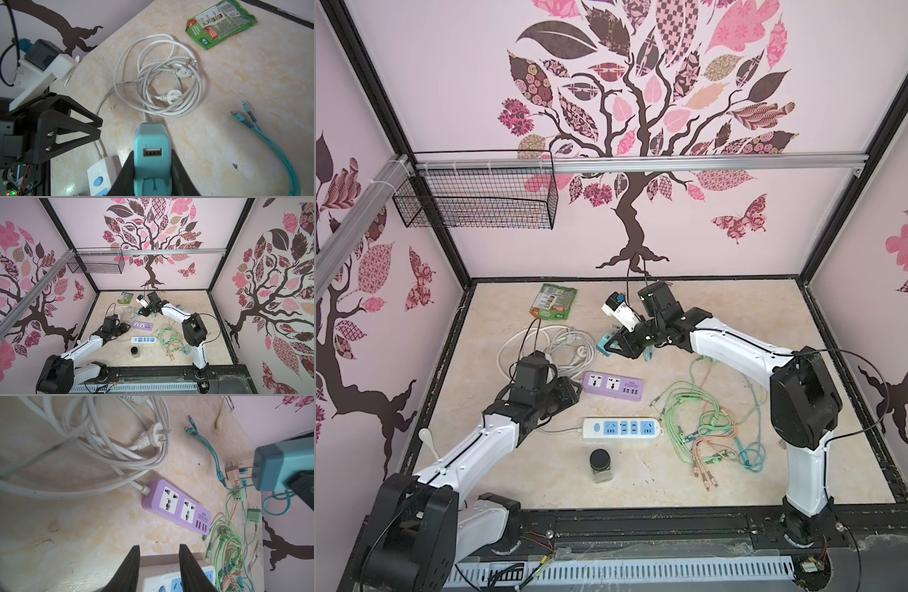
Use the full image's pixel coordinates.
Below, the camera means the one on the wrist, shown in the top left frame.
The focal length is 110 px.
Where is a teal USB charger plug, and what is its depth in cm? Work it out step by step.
Position in the image: (151, 147)
Endpoints: (134, 159), (171, 159)
Span in pixels = 171 - 134 = 37 px
Actual span ~ 2.5 cm
Distance from the camera = focal length * actual span / span in pixels = 110 * 2.5 / 37 = 7.4 cm
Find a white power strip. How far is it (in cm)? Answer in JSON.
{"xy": [100, 176], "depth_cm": 22.9}
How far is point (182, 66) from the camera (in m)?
0.26
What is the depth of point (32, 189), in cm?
29.8
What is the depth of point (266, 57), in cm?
23.6
